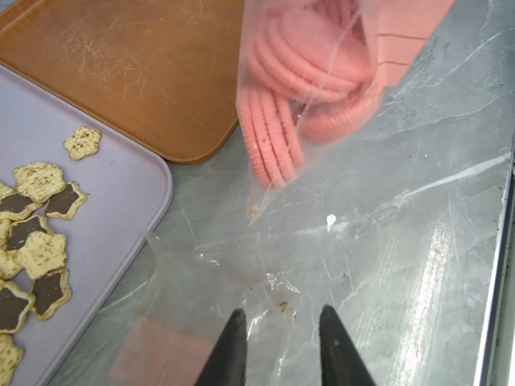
Judging by eye, the brown tray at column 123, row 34 is 12.7in from the camera.
Horizontally, the brown tray is offset from the gripper to the left.
